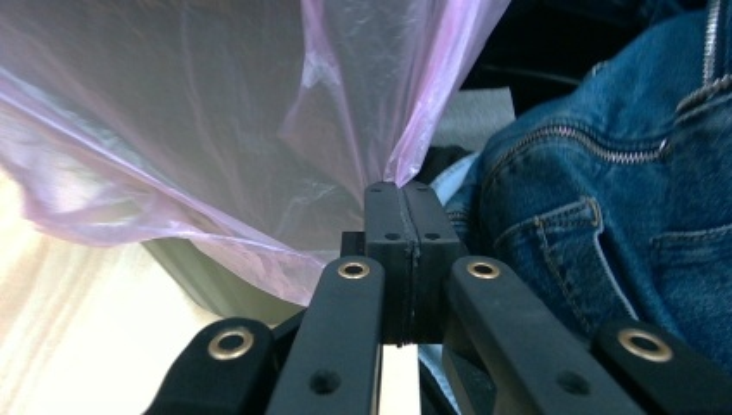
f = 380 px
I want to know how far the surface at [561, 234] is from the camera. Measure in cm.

20.4 cm from the camera.

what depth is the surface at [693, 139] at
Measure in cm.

It's roughly 18.4 cm from the lens.

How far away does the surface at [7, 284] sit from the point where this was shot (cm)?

The surface at [7, 284] sits about 23.9 cm away.

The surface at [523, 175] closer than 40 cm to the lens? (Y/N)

Y.

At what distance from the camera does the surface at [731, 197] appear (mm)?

165 mm.

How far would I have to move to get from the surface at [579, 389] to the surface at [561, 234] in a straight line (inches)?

Roughly 6.9 in in a straight line.

